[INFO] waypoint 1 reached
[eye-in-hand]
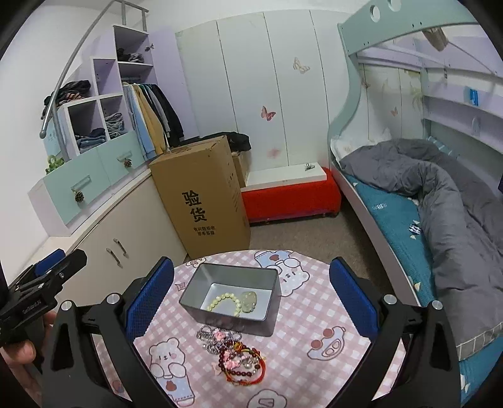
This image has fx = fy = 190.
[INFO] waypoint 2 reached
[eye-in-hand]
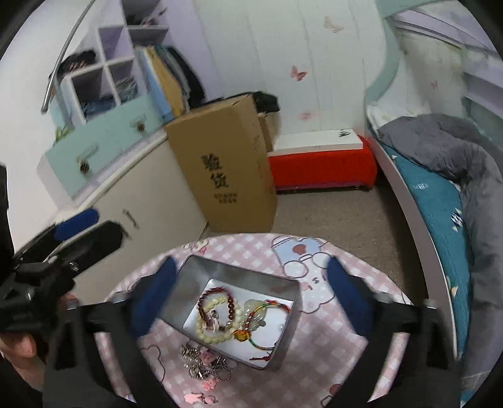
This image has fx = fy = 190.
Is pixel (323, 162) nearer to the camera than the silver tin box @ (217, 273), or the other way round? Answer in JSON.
{"answer": "silver tin box @ (217, 273)"}
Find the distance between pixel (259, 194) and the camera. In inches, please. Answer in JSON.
{"answer_in": 44.4}
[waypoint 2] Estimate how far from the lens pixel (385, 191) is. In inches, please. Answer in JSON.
{"answer_in": 49.2}
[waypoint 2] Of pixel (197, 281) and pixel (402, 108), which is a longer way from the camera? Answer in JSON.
{"answer": "pixel (402, 108)"}
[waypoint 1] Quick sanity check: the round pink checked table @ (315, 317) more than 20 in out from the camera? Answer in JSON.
{"answer": false}
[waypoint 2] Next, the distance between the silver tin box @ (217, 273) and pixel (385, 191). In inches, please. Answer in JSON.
{"answer_in": 59.1}
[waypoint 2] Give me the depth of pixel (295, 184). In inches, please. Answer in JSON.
{"answer_in": 55.8}
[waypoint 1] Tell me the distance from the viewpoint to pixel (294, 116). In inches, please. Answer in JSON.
{"answer_in": 58.8}
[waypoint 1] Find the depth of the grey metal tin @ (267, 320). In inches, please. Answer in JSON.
{"answer_in": 9.1}
